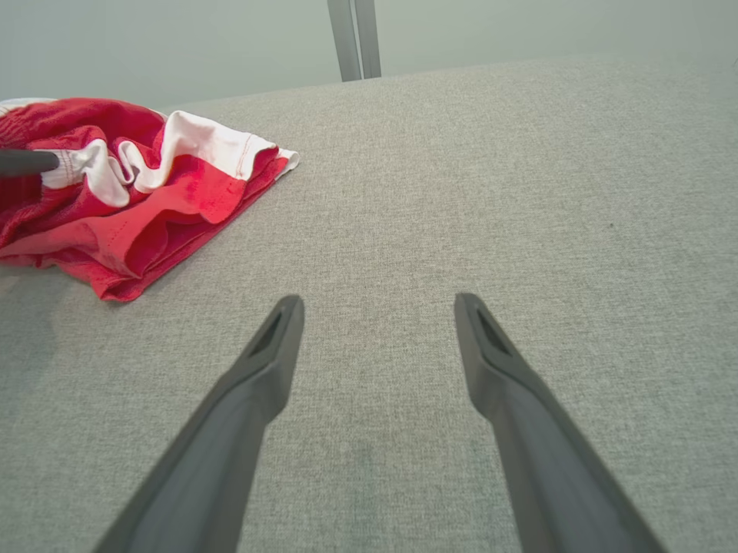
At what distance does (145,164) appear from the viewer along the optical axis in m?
0.262

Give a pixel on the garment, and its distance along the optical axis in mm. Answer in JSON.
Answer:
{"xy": [118, 193], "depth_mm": 250}

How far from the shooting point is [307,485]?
6.36 inches

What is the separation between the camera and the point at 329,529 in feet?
0.500

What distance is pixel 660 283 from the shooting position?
0.195 metres

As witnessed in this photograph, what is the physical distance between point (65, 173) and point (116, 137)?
0.048m

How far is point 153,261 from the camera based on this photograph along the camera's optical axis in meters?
0.226

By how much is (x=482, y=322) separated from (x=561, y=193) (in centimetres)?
18.7

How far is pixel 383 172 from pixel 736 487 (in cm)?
24.6

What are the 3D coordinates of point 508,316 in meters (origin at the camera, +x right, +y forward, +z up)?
(0.071, 0.193, -0.020)

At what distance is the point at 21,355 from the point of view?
0.216 metres

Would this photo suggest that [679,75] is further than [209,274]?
Yes

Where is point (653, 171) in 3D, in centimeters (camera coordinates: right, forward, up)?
(18.7, 24.6, 6.9)

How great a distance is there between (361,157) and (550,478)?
26.5 centimetres

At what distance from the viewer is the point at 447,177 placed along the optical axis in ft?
0.867

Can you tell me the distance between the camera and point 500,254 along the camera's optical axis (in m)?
0.216

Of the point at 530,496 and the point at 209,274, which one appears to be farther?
the point at 209,274

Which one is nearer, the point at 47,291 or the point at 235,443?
the point at 235,443
